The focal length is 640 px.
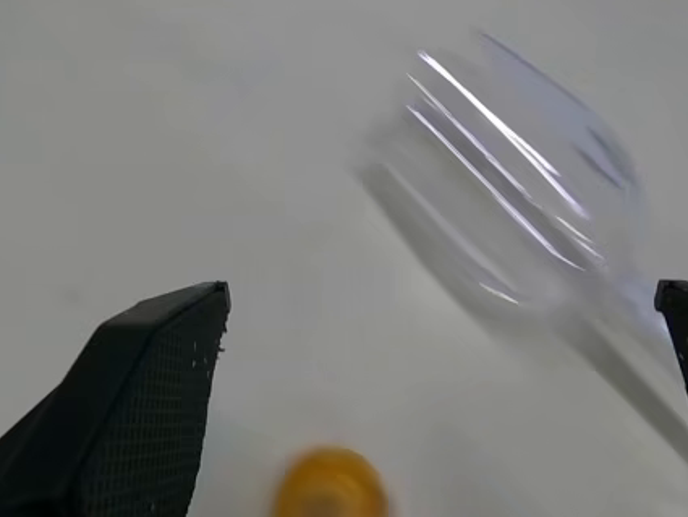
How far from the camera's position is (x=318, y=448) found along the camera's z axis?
18.0cm

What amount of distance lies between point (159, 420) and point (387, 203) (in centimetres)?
18.2

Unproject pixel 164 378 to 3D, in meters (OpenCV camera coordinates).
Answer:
(-0.021, 0.014, 0.077)

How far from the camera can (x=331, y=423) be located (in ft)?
0.613

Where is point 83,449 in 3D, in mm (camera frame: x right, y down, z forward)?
(-24, 18, 61)

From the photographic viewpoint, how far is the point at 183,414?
0.083m

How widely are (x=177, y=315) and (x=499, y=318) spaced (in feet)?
0.565

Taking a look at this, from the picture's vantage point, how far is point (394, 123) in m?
0.270

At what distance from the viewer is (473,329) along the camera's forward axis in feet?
0.755

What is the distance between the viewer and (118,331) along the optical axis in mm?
76

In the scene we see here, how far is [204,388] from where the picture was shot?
0.303 feet

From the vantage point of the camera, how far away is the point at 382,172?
25.5 centimetres

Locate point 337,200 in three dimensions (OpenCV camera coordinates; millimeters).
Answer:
(-2, -22, 242)

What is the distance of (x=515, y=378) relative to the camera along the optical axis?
22.4cm
